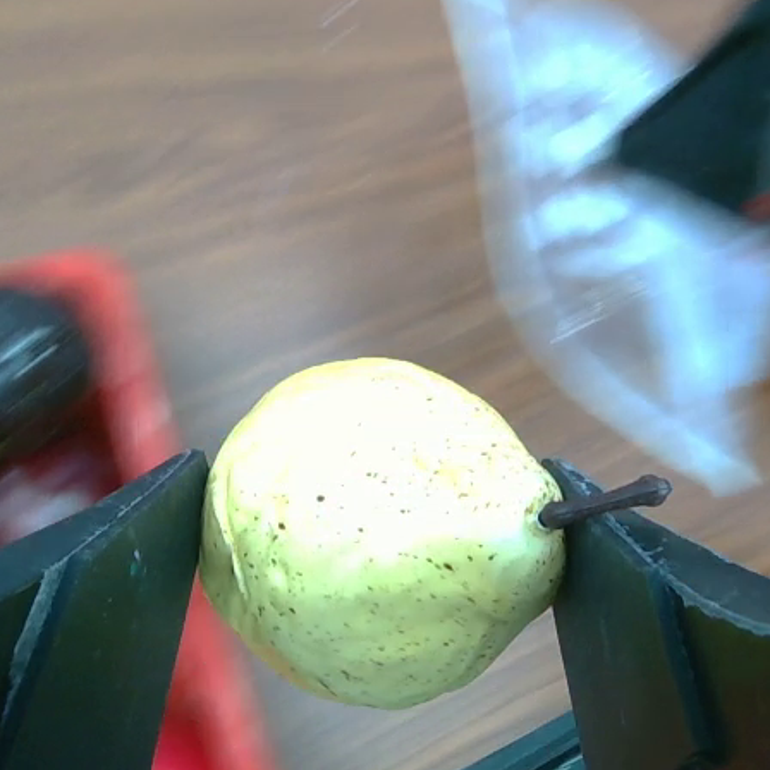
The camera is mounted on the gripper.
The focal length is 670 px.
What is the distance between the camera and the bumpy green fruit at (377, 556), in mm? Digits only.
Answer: 111
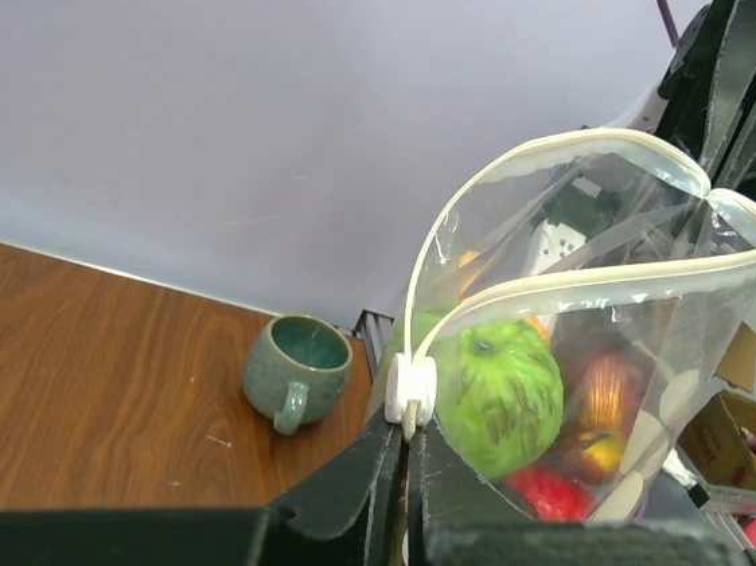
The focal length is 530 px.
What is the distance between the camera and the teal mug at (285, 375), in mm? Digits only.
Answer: 499
